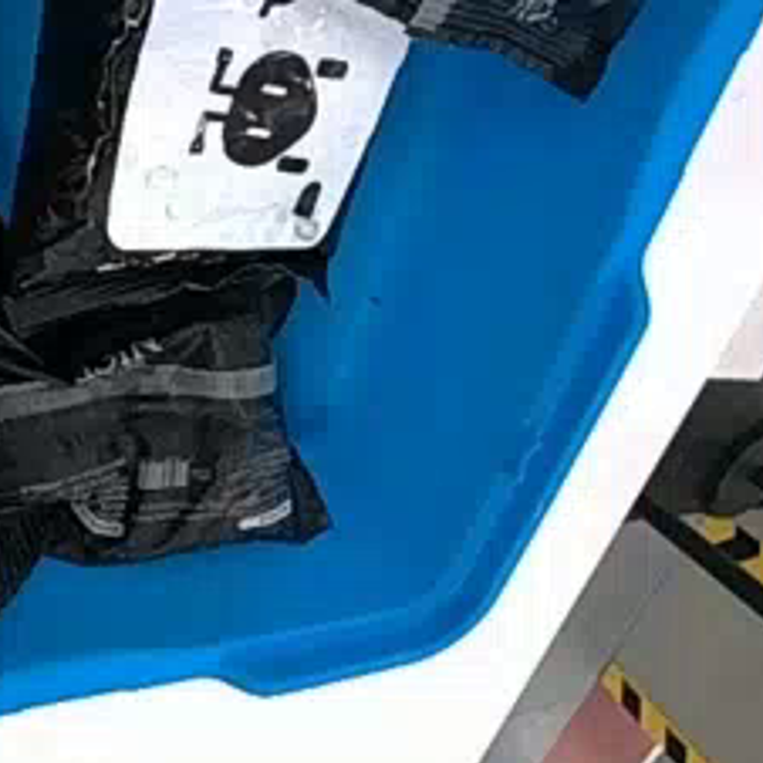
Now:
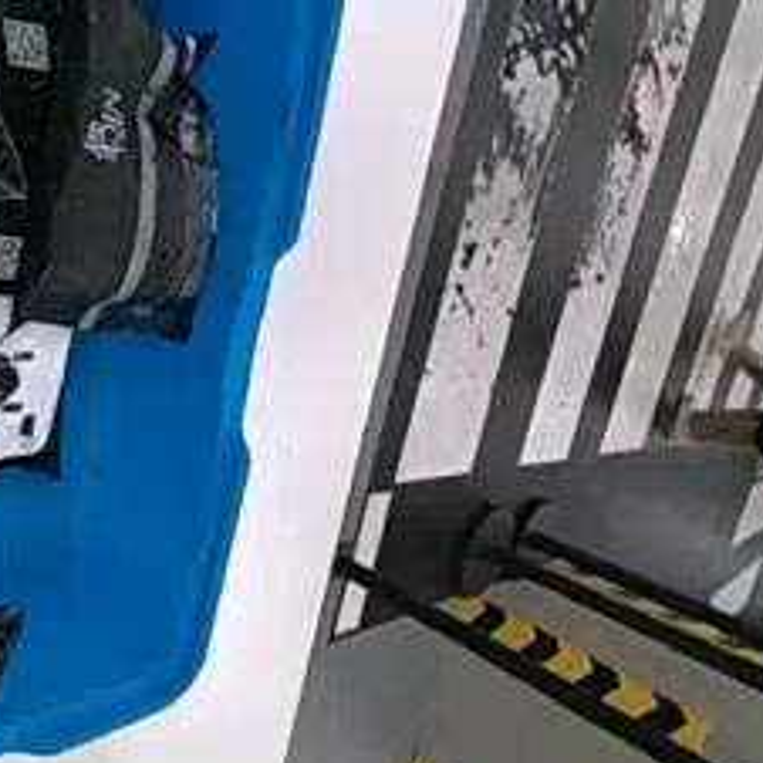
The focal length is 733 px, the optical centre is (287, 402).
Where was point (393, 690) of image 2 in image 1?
[605, 594]
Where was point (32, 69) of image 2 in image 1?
out of view
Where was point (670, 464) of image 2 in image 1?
out of view
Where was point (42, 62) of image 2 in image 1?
out of view
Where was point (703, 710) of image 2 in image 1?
out of view
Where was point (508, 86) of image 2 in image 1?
out of view
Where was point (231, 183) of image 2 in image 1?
out of view
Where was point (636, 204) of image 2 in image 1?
out of view
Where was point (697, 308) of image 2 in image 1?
out of view
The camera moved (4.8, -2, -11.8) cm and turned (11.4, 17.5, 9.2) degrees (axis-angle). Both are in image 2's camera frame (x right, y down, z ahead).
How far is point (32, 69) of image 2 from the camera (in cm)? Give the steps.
In image 1: out of view, so can't triangulate
Estimated depth ≈ 22.5 cm
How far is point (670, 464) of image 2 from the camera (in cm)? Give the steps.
In image 1: out of view, so can't triangulate
Estimated depth ≈ 385.4 cm
